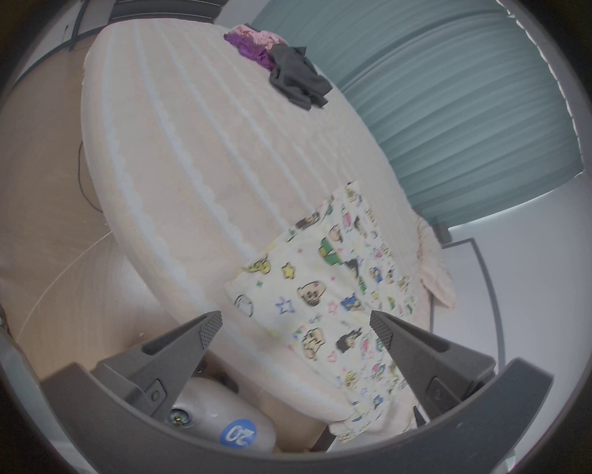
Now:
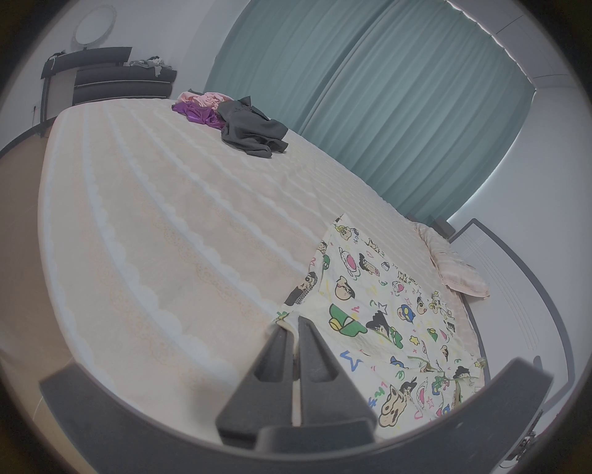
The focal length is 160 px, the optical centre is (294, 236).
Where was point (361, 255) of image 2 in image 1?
[357, 217]
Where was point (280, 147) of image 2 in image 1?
[320, 102]
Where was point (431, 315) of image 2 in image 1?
[395, 289]
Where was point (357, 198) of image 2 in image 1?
[373, 172]
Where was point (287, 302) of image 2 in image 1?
[296, 225]
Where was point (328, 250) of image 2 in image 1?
[334, 202]
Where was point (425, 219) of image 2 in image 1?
[430, 218]
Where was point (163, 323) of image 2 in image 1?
[216, 212]
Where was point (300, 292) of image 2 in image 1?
[306, 223]
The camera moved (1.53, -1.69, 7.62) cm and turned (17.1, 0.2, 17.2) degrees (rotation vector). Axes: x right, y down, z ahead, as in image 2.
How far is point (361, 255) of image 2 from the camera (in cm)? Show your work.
Same point in image 1: (357, 217)
Lens distortion: small
Corrected for the turn = (357, 217) rotated by (-17.1, -0.2, -17.2) degrees = (355, 247)
Disparity in y = 247 - 255 = -8 px, too small to triangulate
Estimated depth ~ 31.7 cm
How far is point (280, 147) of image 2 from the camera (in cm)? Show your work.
Same point in image 1: (320, 102)
Lens distortion: too large to triangulate
Estimated depth ~ 52.1 cm
